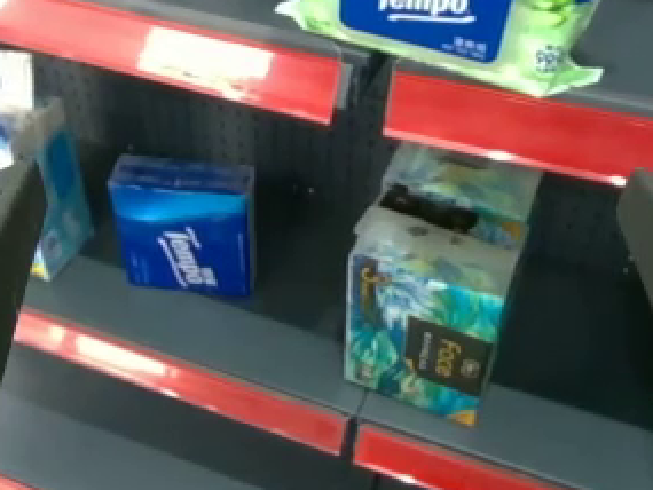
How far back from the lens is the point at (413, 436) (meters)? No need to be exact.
around 0.73 m
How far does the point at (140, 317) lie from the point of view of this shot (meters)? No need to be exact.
around 0.85 m
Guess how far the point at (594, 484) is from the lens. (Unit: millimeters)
around 700 mm
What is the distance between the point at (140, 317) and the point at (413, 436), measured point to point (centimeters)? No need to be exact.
around 33 cm
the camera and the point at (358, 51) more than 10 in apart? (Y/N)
Y
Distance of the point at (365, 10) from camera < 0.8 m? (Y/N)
Y
